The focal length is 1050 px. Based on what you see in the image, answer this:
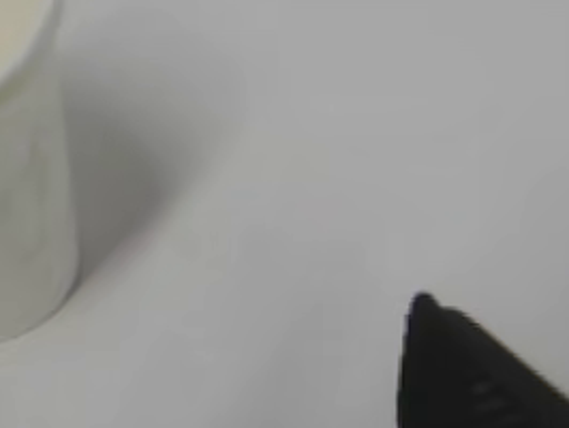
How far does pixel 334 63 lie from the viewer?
0.339 metres

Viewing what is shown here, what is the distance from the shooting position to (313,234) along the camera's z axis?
289mm

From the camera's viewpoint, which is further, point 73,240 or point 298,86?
point 298,86

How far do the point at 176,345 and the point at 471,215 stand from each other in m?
0.092

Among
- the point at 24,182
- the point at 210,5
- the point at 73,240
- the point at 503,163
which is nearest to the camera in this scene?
the point at 24,182

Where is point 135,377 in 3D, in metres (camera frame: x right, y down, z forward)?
(-0.036, 0.040, 0.254)

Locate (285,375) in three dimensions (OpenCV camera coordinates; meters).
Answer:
(0.000, 0.039, 0.257)

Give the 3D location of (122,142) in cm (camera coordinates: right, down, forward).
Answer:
(-4.8, -2.1, 30.9)

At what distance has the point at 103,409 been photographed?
0.247 meters

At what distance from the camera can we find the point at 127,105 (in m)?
0.320

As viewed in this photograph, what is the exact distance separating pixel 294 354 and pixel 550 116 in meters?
0.119

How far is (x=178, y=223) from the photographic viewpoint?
0.288 meters

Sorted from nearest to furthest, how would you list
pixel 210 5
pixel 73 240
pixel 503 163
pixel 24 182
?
pixel 24 182 → pixel 73 240 → pixel 503 163 → pixel 210 5

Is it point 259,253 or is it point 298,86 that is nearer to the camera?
point 259,253

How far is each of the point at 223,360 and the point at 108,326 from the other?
31 mm

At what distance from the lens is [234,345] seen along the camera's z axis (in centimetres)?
26.2

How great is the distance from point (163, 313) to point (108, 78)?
95 millimetres

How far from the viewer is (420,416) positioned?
115mm

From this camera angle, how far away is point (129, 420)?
0.246 meters

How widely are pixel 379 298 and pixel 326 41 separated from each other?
0.349 feet

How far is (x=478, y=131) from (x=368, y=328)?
0.272ft

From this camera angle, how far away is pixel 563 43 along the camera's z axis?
35.1 centimetres
